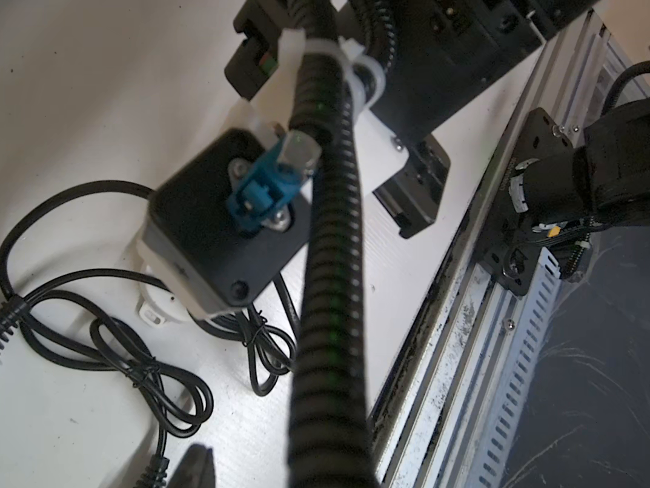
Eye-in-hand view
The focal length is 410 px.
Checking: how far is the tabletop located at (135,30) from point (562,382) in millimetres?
499 mm.
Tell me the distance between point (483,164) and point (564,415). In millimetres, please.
252 mm.
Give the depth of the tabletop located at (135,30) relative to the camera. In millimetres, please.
267 mm.
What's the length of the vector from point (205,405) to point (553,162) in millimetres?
378 mm.
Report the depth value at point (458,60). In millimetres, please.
156 mm.
